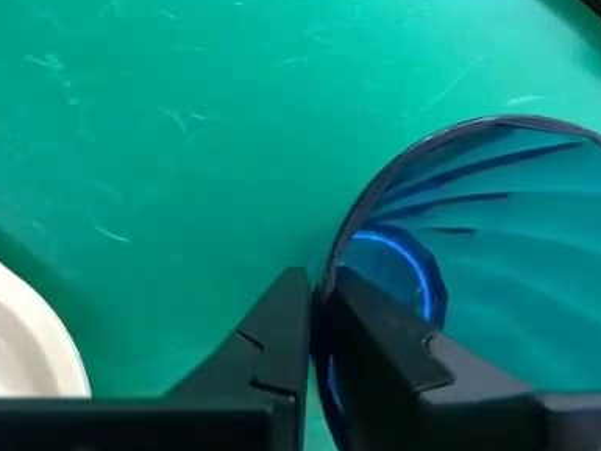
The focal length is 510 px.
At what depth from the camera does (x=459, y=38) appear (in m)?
0.226

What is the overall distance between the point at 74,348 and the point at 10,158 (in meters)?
0.076

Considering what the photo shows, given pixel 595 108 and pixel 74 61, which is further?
pixel 595 108

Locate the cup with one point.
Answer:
(547,305)

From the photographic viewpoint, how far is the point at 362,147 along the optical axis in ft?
0.697

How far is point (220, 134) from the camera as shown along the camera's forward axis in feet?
0.665

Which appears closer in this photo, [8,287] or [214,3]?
[8,287]

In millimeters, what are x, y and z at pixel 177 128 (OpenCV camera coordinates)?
(-49, -39, 200)

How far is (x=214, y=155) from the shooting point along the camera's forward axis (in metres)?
0.201

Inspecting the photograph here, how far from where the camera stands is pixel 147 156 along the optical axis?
7.73 inches

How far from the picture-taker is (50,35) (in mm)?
192

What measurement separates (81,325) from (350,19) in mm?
165

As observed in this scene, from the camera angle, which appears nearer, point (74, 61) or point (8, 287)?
point (8, 287)

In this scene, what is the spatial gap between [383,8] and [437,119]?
0.054 m

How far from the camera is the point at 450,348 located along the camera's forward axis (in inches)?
2.83

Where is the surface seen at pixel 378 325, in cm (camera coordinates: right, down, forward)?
(1.2, 1.5, 7.9)

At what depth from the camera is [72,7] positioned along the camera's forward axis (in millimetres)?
194

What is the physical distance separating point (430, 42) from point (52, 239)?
0.177 metres
